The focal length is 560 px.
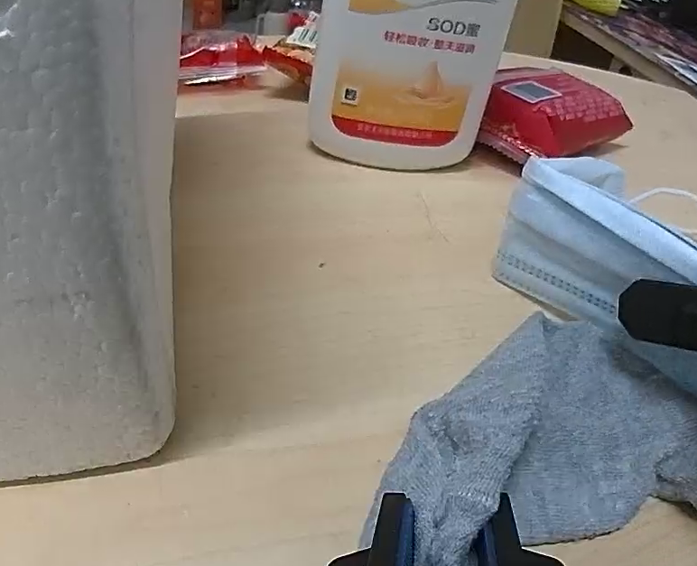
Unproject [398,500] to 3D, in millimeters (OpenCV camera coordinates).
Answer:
(10, 45, 108)

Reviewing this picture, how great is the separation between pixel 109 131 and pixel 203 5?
3146 millimetres

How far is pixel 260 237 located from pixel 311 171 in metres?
0.055

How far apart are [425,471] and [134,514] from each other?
0.073 m

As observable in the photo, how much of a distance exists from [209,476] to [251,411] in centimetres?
2.3

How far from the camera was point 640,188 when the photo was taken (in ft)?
0.943

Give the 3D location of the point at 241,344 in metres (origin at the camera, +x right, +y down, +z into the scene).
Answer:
(-0.033, 0.018, 0.167)

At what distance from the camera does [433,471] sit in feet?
0.398

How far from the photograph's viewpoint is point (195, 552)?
11.7cm

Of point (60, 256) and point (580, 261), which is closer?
point (60, 256)

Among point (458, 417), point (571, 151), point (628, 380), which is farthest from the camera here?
point (571, 151)

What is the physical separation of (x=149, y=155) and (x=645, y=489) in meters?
0.151

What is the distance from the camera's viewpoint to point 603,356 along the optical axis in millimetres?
159

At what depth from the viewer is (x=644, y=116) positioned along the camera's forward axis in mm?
395

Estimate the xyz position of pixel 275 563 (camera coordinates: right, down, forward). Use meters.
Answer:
(-0.019, 0.064, 0.117)

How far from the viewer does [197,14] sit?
9.043ft

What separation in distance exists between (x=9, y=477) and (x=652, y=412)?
183 millimetres

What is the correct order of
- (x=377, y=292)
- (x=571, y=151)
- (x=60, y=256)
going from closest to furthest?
1. (x=60, y=256)
2. (x=377, y=292)
3. (x=571, y=151)

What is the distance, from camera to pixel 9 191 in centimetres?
7.4

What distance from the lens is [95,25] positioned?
64mm

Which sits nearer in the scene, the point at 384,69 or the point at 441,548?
the point at 441,548

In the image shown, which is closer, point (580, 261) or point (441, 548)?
point (441, 548)

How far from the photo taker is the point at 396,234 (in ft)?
0.717
